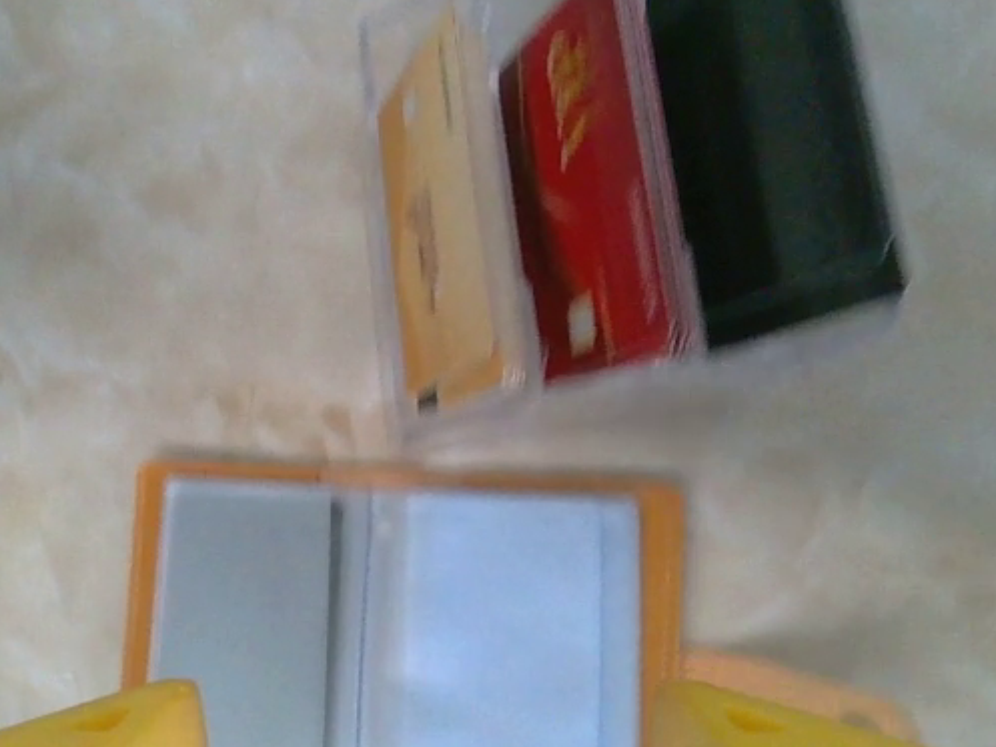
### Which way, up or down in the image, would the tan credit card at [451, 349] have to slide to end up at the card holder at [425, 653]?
down

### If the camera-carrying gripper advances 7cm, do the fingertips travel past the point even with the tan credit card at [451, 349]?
no

